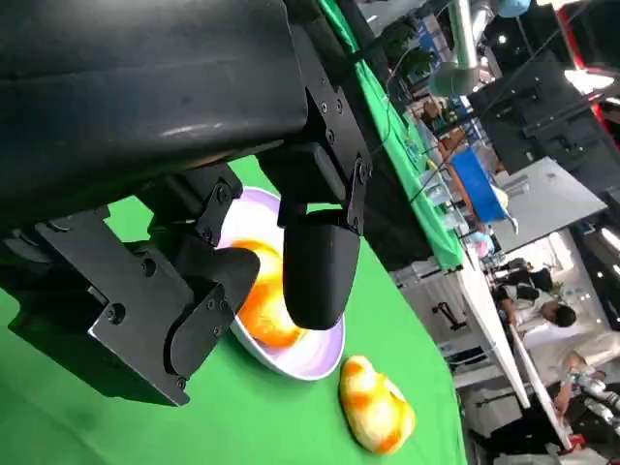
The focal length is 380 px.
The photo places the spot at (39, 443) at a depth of 17.2 centimeters.
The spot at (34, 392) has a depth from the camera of 18.0 centimeters.
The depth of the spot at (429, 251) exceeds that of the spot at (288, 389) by 96.6 centimeters.
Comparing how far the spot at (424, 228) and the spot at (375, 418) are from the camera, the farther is the spot at (424, 228).
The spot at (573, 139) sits 258.3 centimeters from the camera.
